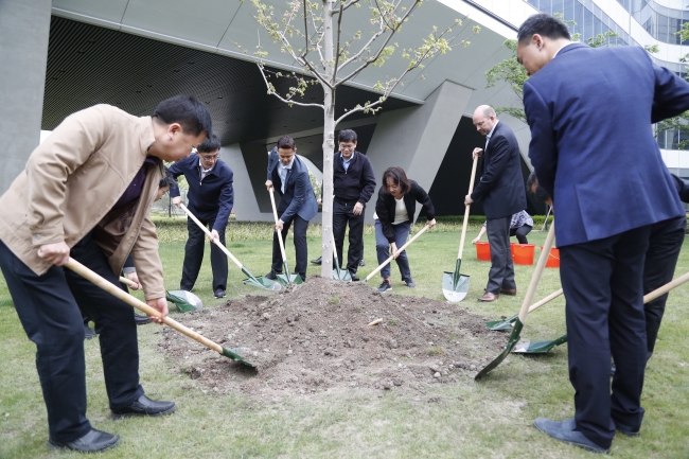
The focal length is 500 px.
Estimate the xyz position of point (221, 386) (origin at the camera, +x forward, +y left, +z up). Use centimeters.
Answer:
(292, 72, -92)

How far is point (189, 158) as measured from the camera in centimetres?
556

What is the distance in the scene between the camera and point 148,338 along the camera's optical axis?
13.0ft

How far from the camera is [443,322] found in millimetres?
4387

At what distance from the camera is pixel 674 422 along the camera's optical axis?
2.46m

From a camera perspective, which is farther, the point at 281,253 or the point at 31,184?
the point at 281,253

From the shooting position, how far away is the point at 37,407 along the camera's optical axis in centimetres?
267

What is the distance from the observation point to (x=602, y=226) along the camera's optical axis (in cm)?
209

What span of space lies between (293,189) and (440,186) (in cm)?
1873

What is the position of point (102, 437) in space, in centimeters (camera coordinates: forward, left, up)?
(223, 109, -93)

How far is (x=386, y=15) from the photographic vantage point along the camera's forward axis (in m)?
4.16

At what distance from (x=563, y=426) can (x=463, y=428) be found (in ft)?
1.48

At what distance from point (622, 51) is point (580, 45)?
184 mm

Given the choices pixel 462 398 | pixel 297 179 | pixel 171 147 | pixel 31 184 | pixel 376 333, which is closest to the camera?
pixel 31 184

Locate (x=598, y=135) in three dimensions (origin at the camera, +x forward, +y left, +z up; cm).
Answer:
(211, -108, 40)

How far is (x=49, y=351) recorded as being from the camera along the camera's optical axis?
209 centimetres

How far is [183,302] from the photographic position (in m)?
4.84

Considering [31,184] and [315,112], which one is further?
[315,112]

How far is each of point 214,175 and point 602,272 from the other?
429 centimetres

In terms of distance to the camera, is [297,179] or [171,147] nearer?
[171,147]

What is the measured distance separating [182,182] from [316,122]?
58672 mm

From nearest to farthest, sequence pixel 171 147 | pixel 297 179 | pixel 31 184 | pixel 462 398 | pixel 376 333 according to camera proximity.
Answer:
pixel 31 184
pixel 171 147
pixel 462 398
pixel 376 333
pixel 297 179

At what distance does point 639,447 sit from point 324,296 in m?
2.43
